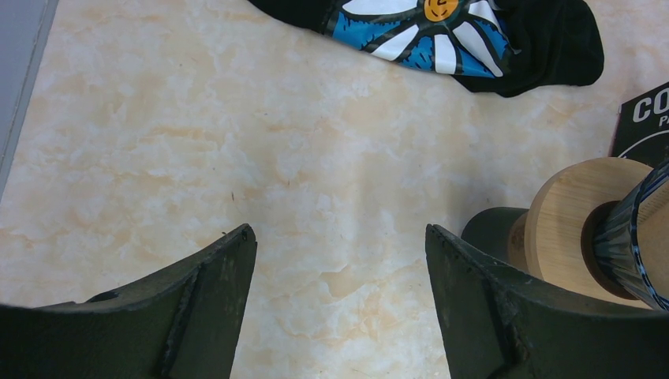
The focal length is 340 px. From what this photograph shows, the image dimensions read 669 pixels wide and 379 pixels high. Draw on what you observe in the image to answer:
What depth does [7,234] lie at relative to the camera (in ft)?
1.02

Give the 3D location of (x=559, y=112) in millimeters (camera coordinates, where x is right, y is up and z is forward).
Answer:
(253, 89, 389)

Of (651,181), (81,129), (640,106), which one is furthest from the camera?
(640,106)

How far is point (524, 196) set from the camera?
1.199 feet

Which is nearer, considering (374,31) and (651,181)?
(651,181)

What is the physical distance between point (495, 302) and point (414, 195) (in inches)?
10.90

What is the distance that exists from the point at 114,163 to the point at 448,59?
0.36 meters

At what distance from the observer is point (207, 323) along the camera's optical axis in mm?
95

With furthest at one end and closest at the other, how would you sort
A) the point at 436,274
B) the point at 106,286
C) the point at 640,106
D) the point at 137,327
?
the point at 640,106
the point at 106,286
the point at 436,274
the point at 137,327

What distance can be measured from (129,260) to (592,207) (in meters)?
0.38

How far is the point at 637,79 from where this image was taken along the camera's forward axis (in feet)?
1.34

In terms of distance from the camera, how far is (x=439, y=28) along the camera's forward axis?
0.36 m

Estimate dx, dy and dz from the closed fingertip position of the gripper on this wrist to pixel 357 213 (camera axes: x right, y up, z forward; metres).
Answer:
(0.018, -0.005, 0.196)

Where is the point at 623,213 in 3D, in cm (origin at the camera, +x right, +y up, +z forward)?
(14.6, -1.2, 17.3)

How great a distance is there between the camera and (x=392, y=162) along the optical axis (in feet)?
1.18

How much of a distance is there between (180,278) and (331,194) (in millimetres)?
262

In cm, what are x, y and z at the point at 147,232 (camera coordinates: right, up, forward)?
(-18.3, -4.1, 32.3)

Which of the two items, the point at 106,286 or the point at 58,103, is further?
the point at 58,103

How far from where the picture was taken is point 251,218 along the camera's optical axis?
335 mm

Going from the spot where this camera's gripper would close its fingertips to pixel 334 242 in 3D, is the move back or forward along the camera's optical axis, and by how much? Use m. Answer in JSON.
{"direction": "forward", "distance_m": 0.188}

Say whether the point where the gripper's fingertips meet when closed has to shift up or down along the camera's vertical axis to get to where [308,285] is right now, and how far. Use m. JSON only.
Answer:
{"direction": "down", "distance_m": 0.073}

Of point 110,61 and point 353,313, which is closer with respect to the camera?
point 353,313

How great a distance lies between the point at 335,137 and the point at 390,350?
0.711ft

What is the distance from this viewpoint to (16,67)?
1.126 feet

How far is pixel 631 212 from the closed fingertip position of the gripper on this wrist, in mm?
140

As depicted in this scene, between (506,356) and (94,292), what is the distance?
356mm

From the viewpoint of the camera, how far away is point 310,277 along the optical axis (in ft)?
1.08
